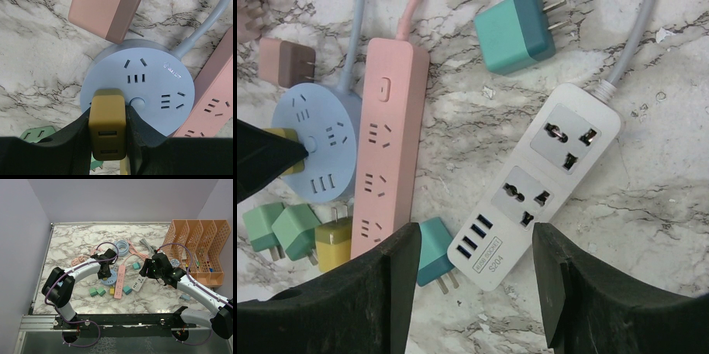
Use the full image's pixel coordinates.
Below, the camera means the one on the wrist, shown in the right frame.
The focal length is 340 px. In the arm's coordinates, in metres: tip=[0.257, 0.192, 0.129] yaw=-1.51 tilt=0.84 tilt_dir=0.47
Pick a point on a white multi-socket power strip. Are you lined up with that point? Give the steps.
White multi-socket power strip: pixel (534, 182)
Spot straight below the gripper: (533, 199)
Offset right in the picture ≈ 0.001 m
Offset up in the picture ≈ 0.012 m
Picture right, in the arm's axes = (cos(yaw), sin(yaw)) = (cos(-1.51), sin(-1.51)) = (0.061, -0.998)
Picture up, in the arm's axes = (-sin(yaw), cos(yaw)) = (0.998, 0.061)
Move = offset right * picture right + offset up * picture up = 0.001 * (0.061, -0.998) + 0.012 * (0.998, 0.061) = (0.012, 0.000) m
Goal = tip + move = (0.257, 0.192) + (0.012, 0.000) = (0.269, 0.192) m
Distance to move = sqrt(0.012^2 + 0.000^2) = 0.012 m
Lined up (within 0.02 m)? 0.012 < 0.02, so yes
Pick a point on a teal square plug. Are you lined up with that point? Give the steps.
Teal square plug: pixel (514, 31)
Spot straight below the gripper: (533, 199)
Offset right in the picture ≈ -0.012 m
Offset up in the picture ≈ 0.110 m
Picture right, in the arm's axes = (cos(yaw), sin(yaw)) = (cos(-1.51), sin(-1.51)) = (0.061, -0.998)
Picture up, in the arm's axes = (-sin(yaw), cos(yaw)) = (0.998, 0.061)
Move = offset right * picture right + offset up * picture up = -0.012 * (0.061, -0.998) + 0.110 * (0.998, 0.061) = (0.109, 0.019) m
Goal = tip + move = (0.257, 0.192) + (0.109, 0.019) = (0.366, 0.211) m
Distance to move = sqrt(0.109^2 + 0.019^2) = 0.111 m
Lined up (within 0.02 m)? 0.111 >= 0.02, so no
